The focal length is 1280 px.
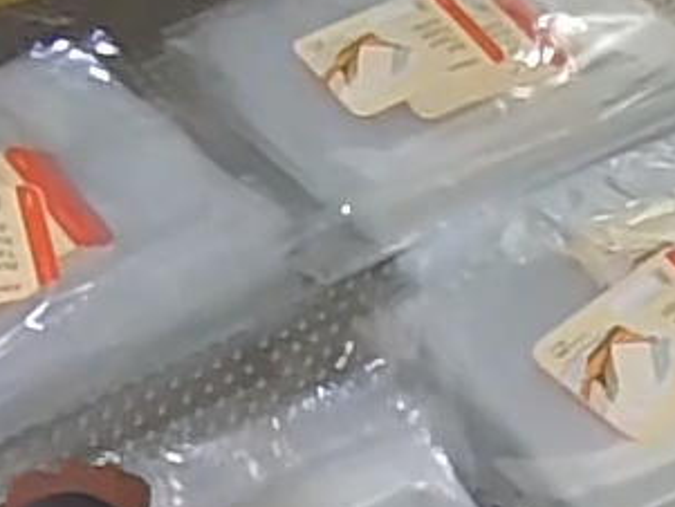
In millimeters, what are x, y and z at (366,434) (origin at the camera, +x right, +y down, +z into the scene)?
(16, 95, 671)

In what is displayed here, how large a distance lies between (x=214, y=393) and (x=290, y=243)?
106 mm

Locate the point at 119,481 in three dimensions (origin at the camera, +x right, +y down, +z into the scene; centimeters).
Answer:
(-9.8, 10.4, 58.8)

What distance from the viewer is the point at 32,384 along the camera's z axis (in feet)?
2.26

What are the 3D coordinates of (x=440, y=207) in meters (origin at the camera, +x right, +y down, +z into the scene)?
(0.063, -0.028, 0.779)

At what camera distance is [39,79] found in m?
0.88

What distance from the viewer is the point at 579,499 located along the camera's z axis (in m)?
0.65

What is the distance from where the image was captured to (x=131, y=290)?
708mm

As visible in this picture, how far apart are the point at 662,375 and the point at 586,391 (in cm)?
4.6

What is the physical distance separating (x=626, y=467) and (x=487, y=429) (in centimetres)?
7.6

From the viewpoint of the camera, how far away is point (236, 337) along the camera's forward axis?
0.75 m

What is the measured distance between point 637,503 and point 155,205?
1.109ft

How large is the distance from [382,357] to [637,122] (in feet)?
0.83

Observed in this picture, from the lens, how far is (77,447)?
0.71m

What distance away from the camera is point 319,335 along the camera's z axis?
768 millimetres

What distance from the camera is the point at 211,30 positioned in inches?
36.91

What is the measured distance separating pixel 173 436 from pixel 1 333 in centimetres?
10.7

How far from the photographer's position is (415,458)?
66.0 centimetres
